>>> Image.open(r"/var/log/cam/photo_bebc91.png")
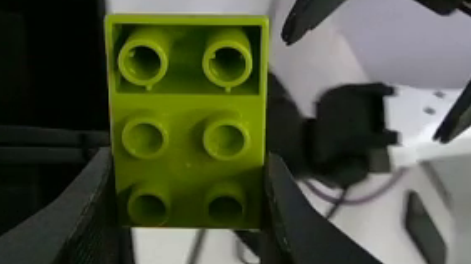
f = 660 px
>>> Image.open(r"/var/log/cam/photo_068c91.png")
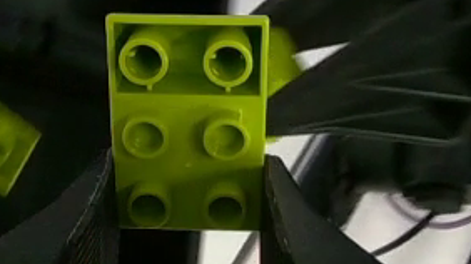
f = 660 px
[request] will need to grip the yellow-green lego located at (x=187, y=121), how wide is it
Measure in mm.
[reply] 31 mm
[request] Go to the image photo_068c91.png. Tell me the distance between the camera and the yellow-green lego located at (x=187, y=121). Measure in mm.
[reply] 132 mm
